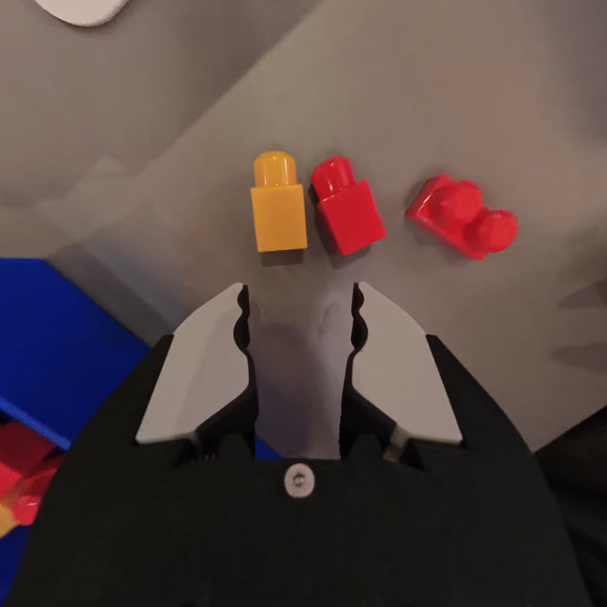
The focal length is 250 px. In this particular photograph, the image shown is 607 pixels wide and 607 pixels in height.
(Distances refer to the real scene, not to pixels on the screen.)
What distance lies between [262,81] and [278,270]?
12.2 cm

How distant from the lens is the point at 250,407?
0.073 meters

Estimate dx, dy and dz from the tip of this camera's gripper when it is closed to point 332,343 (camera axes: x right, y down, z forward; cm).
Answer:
(2.5, 4.4, 7.4)

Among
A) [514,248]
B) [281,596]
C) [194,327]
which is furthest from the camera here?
[514,248]

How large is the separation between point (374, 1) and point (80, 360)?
0.277 meters

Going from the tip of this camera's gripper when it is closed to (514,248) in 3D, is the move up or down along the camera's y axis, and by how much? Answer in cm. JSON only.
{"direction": "up", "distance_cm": 3.5}

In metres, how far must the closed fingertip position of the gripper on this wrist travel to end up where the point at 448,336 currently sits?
0.155

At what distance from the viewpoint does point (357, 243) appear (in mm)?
165

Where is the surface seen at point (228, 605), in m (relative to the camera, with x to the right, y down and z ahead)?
(-0.011, 0.043, 0.036)

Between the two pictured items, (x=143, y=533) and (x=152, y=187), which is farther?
(x=152, y=187)

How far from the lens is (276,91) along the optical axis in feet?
0.545

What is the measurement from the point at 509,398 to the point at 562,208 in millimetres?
172

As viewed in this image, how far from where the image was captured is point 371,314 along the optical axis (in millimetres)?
101

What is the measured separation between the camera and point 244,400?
0.227 feet

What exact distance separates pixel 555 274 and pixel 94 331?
357 mm

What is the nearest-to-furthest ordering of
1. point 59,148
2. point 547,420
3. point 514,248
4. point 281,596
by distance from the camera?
point 281,596 → point 59,148 → point 514,248 → point 547,420

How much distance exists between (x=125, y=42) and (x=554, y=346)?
1.309 feet

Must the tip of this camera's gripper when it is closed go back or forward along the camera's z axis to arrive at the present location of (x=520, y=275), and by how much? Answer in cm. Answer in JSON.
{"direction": "forward", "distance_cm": 6.9}

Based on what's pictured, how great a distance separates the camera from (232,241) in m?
0.189

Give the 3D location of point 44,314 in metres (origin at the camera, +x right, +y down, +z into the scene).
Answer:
(-0.150, 0.006, 0.147)

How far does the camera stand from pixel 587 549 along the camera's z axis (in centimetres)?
26.1

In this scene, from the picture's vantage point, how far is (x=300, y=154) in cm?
17.7

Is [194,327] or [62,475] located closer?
[62,475]

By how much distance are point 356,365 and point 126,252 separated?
18.9cm

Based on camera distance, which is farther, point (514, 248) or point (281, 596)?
point (514, 248)

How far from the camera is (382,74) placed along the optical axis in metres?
0.168

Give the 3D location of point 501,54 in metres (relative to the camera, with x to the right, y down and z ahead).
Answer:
(0.131, -0.166, 0.169)
